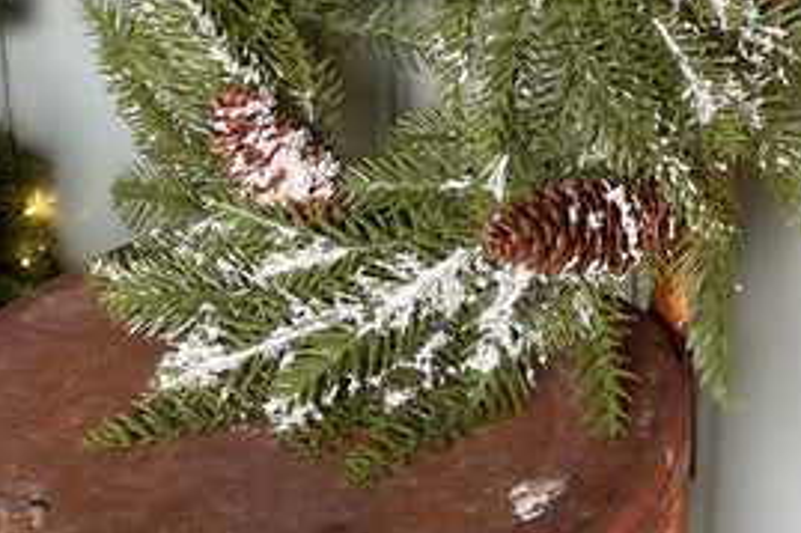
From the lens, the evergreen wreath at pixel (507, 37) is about one hundred two centimetres away.
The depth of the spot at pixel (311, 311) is one hundred one centimetres.
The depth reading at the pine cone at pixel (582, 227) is ninety-seven centimetres.
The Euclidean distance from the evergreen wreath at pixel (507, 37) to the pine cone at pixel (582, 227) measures nine centimetres.
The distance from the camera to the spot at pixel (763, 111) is one hundred one centimetres.
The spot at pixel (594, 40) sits one hundred centimetres from the camera.
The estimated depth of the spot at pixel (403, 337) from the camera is one hundred one centimetres.
